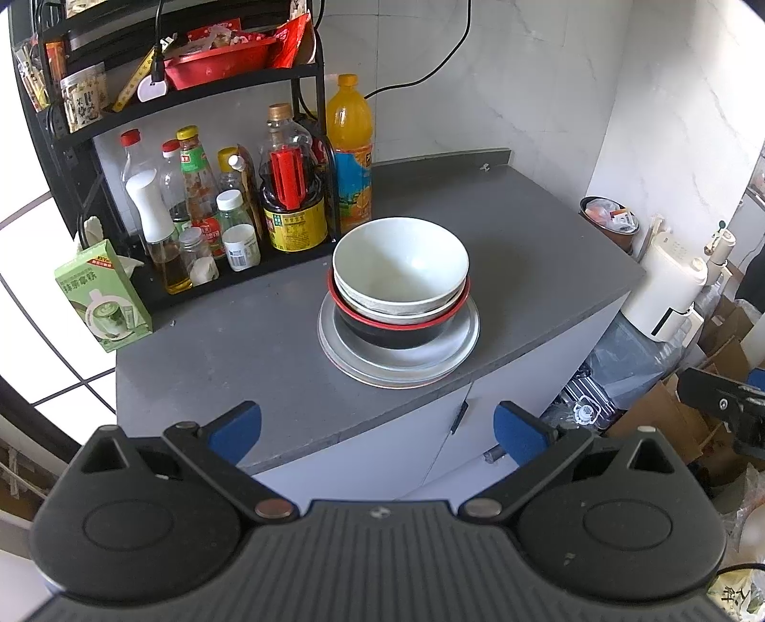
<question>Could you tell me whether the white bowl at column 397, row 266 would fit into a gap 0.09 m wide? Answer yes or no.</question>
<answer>no</answer>
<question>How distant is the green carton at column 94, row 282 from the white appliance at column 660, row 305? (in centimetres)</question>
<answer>My estimate is 116.7 cm.</answer>
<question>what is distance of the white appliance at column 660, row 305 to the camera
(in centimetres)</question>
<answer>About 72.4 cm from the camera.</answer>
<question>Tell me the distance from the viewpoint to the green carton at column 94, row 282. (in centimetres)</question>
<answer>I'd say 35.3 cm.</answer>
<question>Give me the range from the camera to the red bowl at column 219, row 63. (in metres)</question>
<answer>Roughly 0.329 m from the viewpoint.</answer>
